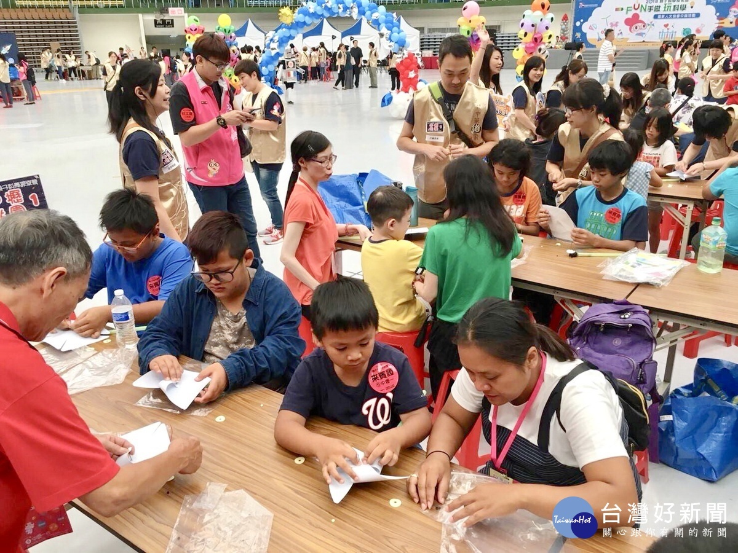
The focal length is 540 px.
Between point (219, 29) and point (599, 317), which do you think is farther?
point (219, 29)

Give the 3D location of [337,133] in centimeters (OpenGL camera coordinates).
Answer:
(-53, 247, -930)

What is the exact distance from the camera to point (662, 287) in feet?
7.45

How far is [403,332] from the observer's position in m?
2.40

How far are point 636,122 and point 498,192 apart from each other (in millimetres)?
3141

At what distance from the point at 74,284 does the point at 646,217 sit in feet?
8.39

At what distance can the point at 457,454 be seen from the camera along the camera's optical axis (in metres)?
1.94

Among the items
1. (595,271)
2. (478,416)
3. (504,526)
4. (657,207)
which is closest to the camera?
(504,526)

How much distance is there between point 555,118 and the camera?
436 centimetres

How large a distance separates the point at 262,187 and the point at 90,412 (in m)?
3.66

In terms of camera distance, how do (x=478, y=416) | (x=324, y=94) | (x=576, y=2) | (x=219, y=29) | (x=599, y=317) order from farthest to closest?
(x=576, y=2) → (x=324, y=94) → (x=219, y=29) → (x=599, y=317) → (x=478, y=416)

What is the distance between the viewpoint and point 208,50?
2.79m

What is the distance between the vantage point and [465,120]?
3.22 meters

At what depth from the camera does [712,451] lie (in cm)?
207

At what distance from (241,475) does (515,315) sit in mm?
721

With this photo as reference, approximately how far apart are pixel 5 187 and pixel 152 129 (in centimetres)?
69

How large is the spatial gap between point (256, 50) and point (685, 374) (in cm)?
1480

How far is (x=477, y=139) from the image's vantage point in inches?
130

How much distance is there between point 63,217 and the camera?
1135 millimetres

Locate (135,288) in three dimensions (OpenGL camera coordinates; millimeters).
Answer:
(-925, -48, -2143)

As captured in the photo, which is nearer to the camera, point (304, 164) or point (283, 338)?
point (283, 338)

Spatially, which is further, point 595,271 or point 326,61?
point 326,61

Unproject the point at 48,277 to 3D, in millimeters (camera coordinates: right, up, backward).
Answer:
(-605, -2, -1020)
